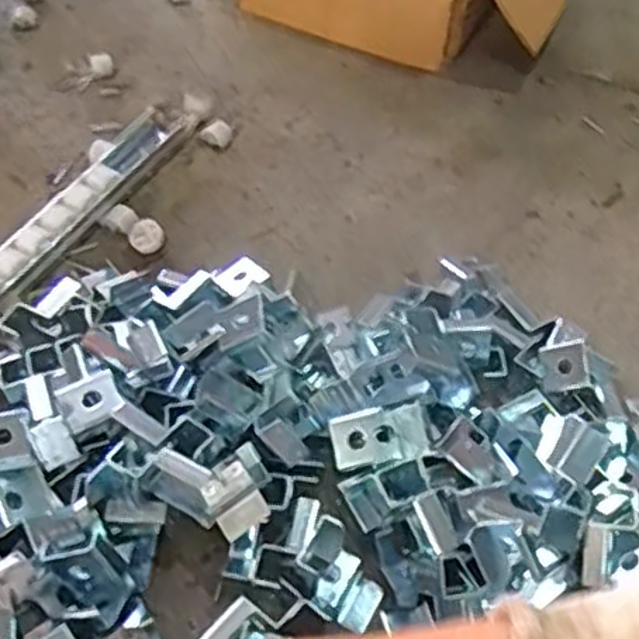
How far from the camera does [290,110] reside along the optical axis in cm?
109.8

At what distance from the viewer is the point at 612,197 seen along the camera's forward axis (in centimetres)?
104.6

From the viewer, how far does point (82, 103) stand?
114.1 cm

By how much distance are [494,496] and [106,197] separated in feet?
1.760

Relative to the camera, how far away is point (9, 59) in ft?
3.837

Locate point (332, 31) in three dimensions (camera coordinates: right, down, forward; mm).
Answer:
(20, -401, 1189)

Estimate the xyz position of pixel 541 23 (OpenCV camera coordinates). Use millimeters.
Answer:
(300, -400, 1142)

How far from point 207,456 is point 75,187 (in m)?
0.368

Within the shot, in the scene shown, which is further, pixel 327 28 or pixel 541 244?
pixel 327 28

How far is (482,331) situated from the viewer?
32.57 inches

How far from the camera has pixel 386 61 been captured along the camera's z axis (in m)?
1.195

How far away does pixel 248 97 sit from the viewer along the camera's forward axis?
1.110 meters

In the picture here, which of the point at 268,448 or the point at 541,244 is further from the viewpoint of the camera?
the point at 541,244

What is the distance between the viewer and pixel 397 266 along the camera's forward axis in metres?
0.958

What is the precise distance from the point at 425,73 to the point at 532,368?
524 mm

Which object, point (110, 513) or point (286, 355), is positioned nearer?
point (110, 513)

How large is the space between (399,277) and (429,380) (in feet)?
0.662

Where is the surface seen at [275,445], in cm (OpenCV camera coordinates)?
(-3.7, 10.7, 74.4)

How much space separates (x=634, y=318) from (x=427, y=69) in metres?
0.471

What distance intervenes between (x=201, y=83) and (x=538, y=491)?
708mm

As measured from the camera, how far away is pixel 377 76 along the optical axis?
1.177m

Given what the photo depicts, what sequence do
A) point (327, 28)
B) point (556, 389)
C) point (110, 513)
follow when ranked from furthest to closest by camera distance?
1. point (327, 28)
2. point (556, 389)
3. point (110, 513)

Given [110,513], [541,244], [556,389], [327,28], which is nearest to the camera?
[110,513]
